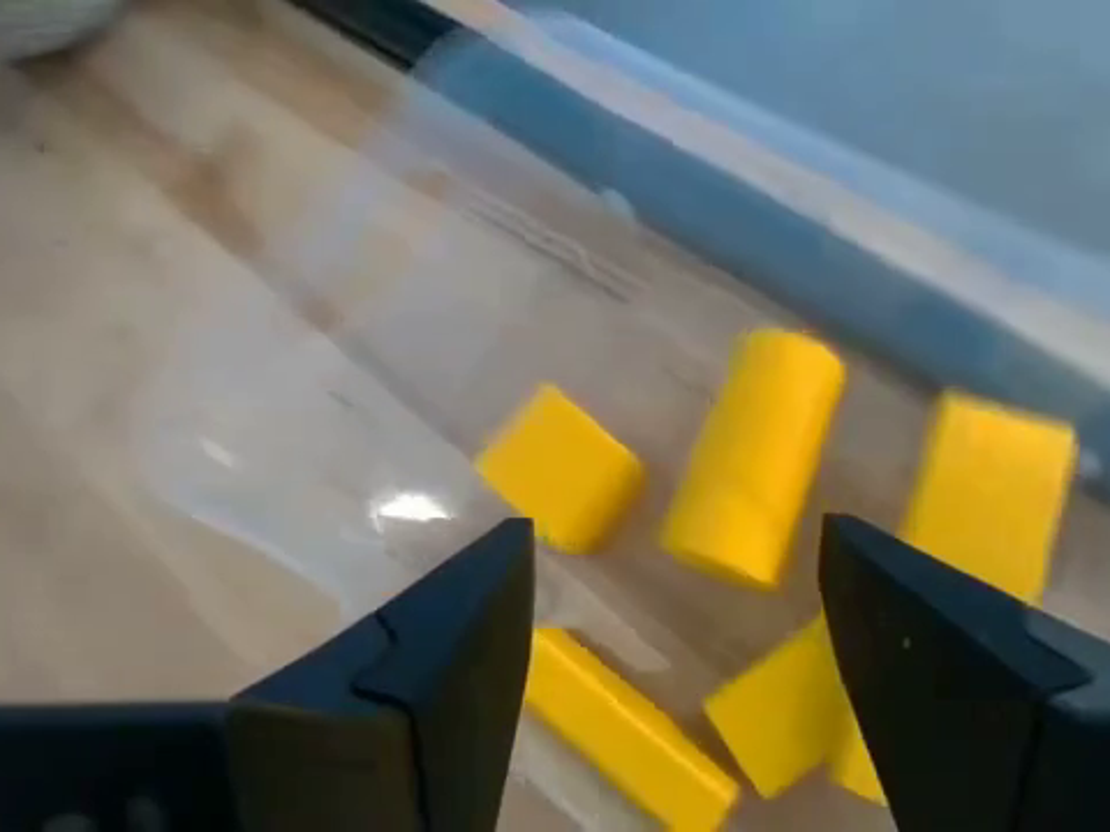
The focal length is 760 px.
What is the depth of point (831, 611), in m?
0.10
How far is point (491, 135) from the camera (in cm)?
27.6
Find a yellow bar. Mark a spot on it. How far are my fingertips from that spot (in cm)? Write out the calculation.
Where the fingertips would meet: at (686, 546), depth: about 10.9 cm
Yellow bar: at (586, 703), depth: about 17.2 cm
Forward = object depth - fingertip depth = 17.2 - 10.9 = 6.3 cm
Right of the fingertips: about -1.7 cm
Down from the fingertips: about 4.7 cm
Total distance = sqrt(forward^2 + right^2 + down^2) = sqrt(6.3^2 + (-1.7)^2 + 4.7^2) = 8.0 cm
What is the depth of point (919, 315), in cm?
21.4
